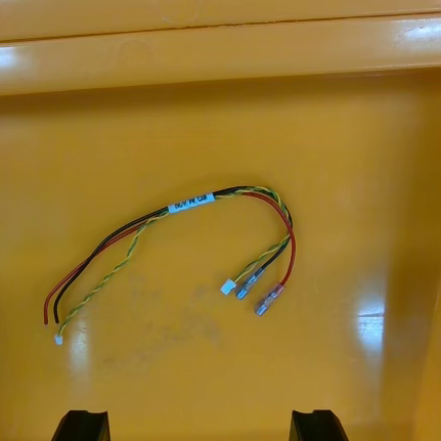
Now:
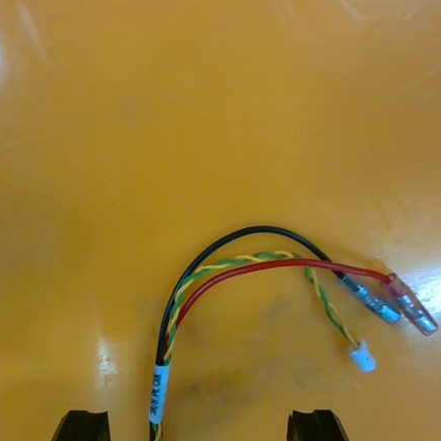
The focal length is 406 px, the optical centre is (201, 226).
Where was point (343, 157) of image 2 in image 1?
[241, 221]
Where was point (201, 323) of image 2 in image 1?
[159, 291]
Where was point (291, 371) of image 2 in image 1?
[204, 327]
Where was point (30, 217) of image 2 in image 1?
[84, 223]
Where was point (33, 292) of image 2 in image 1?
[76, 260]
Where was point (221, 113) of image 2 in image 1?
[185, 191]
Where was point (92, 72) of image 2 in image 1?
[127, 164]
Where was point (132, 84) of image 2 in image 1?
[145, 172]
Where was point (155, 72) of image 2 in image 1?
[156, 169]
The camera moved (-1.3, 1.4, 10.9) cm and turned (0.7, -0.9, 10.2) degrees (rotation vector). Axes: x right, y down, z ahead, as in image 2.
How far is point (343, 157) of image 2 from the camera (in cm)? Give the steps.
Match in image 1: (241, 221)
Lens distortion: small
With the camera's turn undone = (241, 221) rotated by (-0.7, 0.9, -10.2) degrees = (246, 218)
Shift in x = 246 - 343 = -97 px
Pixels from centre = 246 - 201 = 45 px
Depth = (focal length * move right - pixels from centre * move ahead) / shift = (406 * (-1.3) - 45 * 10.9) / (-97) = (-527.8 - 490.5) / (-97) = -1018.3 / (-97) = 10.5 cm
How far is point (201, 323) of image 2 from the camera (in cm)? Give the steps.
Match in image 1: (159, 291)
Lens distortion: small
With the camera's turn undone = (159, 291) rotated by (-0.7, 0.9, -10.2) degrees = (178, 302)
Shift in x = 178 - 201 = -23 px
Pixels from centre = 178 - 201 = -23 px
Depth = (focal length * move right - pixels from centre * move ahead) / shift = (406 * (-1.3) - (-23) * 10.9) / (-23) = (-527.8 - (-250.7)) / (-23) = -277.1 / (-23) = 12.0 cm
